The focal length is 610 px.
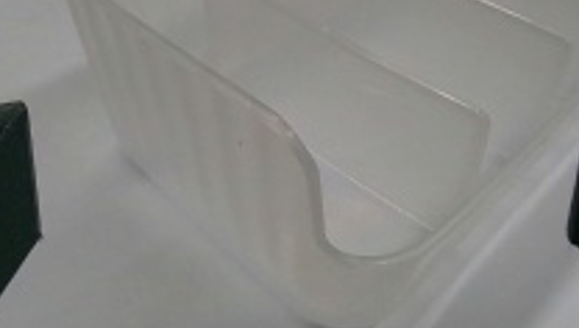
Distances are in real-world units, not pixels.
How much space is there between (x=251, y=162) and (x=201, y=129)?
20mm

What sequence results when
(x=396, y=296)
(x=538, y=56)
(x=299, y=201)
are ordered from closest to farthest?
(x=299, y=201) < (x=396, y=296) < (x=538, y=56)

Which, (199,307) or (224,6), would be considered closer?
(199,307)

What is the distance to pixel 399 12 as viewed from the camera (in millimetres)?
241

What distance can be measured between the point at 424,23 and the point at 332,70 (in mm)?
53

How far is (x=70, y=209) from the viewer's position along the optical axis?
221mm

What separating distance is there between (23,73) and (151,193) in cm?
9.9

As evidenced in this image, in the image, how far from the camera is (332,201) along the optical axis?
228mm

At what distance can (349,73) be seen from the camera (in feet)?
0.66

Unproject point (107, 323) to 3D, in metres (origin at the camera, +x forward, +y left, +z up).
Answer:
(0.192, 0.057, -0.050)

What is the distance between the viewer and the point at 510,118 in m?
0.23

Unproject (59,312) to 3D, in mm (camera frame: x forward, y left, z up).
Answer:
(194, 74, -47)

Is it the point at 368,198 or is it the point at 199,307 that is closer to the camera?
the point at 199,307

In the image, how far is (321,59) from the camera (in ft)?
0.68

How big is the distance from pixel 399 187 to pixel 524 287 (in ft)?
0.17

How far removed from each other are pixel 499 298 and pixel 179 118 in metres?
0.12

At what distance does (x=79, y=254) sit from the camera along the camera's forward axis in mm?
208

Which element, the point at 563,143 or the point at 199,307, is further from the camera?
the point at 563,143

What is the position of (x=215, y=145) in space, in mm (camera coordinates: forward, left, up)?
(161, 20, 5)

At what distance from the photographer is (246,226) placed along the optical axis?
0.589 feet

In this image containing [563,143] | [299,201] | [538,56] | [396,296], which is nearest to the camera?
[299,201]

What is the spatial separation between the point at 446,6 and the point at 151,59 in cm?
12.2

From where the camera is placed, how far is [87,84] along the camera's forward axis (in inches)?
10.56
